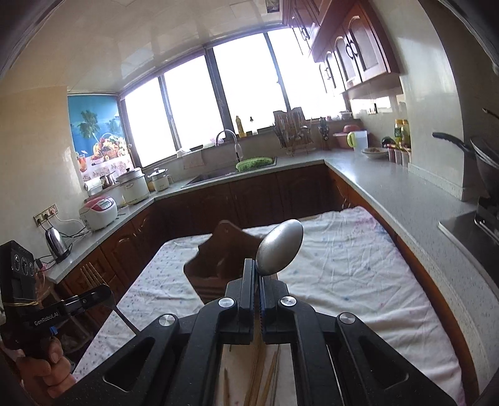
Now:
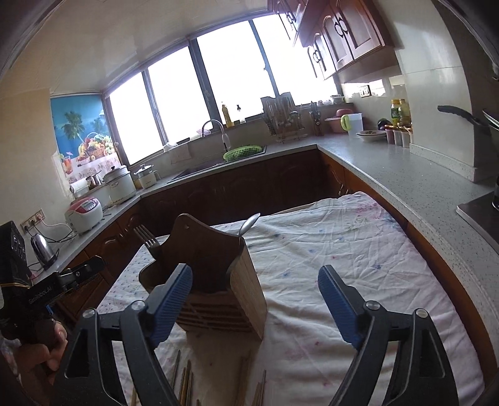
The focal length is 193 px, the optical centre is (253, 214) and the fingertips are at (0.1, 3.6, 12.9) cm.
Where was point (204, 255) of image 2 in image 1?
[237, 255]
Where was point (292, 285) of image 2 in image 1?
[299, 280]
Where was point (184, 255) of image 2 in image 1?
[220, 255]
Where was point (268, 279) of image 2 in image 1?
[282, 276]
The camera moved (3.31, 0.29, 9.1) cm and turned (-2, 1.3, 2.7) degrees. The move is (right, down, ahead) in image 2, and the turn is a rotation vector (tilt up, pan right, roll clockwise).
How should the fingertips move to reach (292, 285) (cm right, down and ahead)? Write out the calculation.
Match in image 1: (299, 280)
Lens distortion: small
With the camera's turn undone = (299, 280) rotated by (2, -1.3, -2.7) degrees = (297, 270)
Parallax in y = 270 − 285 = -15 px
Pixels from centre = 270 − 214 = 56 px
Depth = (focal length × move down − pixels from centre × move ahead) ÷ parallax = (193 × 0.29 − 56 × 9.1) ÷ (-15) = (55.97 − 509.6) ÷ (-15) = -453.63 ÷ (-15) = 30.2 cm
Right of the camera ≈ 6.6 cm
Down from the camera ≈ 12.0 cm
From the fingertips = (right, down, depth) − fingertips = (6.6, 12.0, 30.2) − (0.1, 3.6, 12.9) = (6.5, 8.4, 17.3) cm
Between the fingers? no
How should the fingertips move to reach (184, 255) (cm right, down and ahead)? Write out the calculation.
Match in image 1: (220, 255)
Lens distortion: too large to triangulate
Depth by eye ≈ 25.2 cm
Right of the camera ≈ -9.6 cm
Down from the camera ≈ 5.8 cm
From the fingertips = (right, down, depth) − fingertips = (-9.6, 5.8, 25.2) − (0.1, 3.6, 12.9) = (-9.7, 2.2, 12.3) cm
Between the fingers? no
